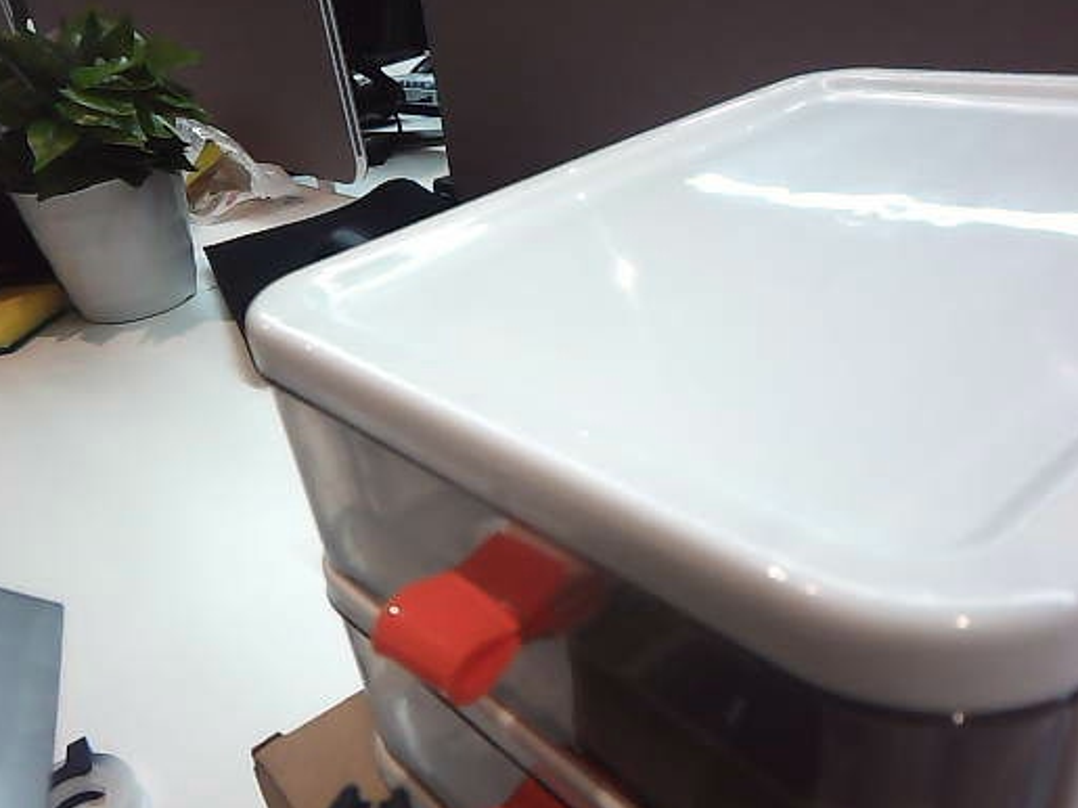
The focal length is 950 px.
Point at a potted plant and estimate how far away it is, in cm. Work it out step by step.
Position in the image: (61, 116)
Edge pixels: (18, 206), (157, 38)
Apparent size = √((157 − 18)² + (206 − 38)²) = 218 px
Physical size ≈ 18.9 cm
Depth = focal length × physical size / apparent size = 950 × 18.9 / 218 = 82.4 cm
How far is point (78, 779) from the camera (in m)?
0.399
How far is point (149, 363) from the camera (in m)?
0.808
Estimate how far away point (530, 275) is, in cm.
14.7
